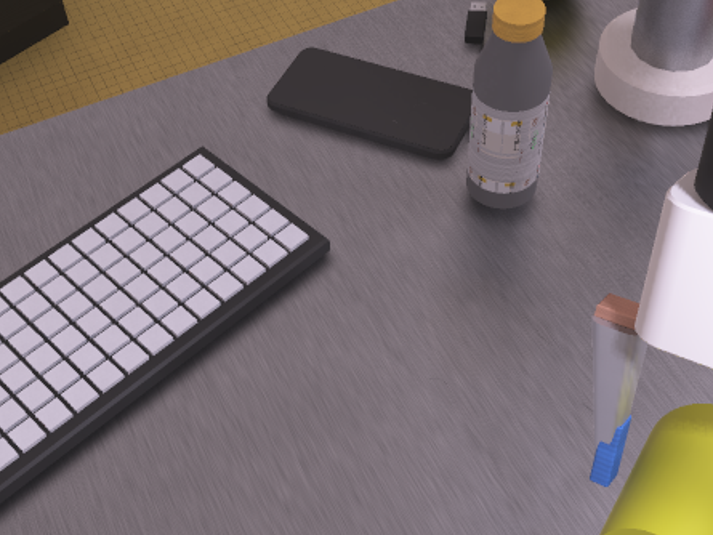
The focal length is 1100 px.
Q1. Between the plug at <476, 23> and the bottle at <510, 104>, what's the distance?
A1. about 8.2 inches

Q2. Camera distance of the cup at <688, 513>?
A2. about 17.7 inches

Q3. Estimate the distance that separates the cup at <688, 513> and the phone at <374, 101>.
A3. about 17.2 inches

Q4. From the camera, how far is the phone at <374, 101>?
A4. about 31.7 inches

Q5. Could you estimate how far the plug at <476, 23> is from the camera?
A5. about 33.9 inches

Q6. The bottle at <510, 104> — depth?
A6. about 26.5 inches

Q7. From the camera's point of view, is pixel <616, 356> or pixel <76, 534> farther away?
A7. pixel <76, 534>

